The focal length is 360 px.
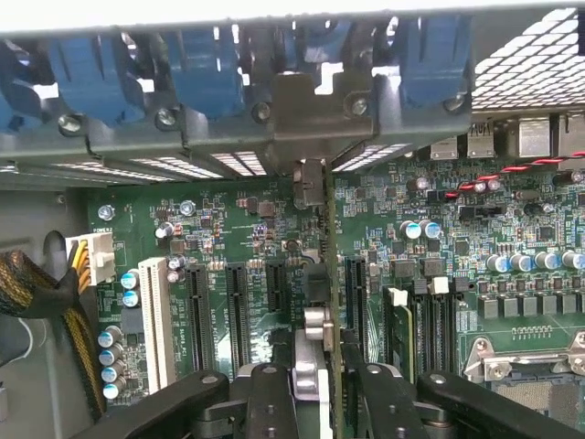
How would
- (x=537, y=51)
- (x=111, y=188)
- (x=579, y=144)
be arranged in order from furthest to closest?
1. (x=111, y=188)
2. (x=579, y=144)
3. (x=537, y=51)

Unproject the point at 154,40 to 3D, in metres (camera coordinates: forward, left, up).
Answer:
(0.067, 0.026, 0.035)

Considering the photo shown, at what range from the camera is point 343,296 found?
0.185 meters

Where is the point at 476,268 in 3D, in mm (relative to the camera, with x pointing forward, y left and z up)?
(188, -97, -23)

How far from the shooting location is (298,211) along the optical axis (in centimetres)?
18.5

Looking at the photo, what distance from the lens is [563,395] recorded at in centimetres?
19.2

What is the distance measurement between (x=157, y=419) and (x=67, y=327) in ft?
0.376

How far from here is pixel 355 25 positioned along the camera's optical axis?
6.7 cm

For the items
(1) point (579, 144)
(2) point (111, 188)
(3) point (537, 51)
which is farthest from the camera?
(2) point (111, 188)

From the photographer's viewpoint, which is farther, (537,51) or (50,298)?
(50,298)

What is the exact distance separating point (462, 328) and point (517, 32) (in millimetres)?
155

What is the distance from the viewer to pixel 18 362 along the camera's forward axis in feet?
0.465

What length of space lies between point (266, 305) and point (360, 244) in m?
0.058

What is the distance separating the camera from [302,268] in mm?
186

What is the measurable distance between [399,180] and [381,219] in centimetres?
2.2

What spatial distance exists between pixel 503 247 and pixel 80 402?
9.09 inches

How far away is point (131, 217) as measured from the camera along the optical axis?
0.601ft

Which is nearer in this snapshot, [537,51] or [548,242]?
[537,51]

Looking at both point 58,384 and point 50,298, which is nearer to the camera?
point 50,298

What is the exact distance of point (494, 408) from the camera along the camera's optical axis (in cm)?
8.4

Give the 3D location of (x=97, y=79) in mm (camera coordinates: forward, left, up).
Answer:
(61, 33, 25)

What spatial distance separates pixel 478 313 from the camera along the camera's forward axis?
0.622 ft

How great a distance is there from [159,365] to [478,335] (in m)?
0.166
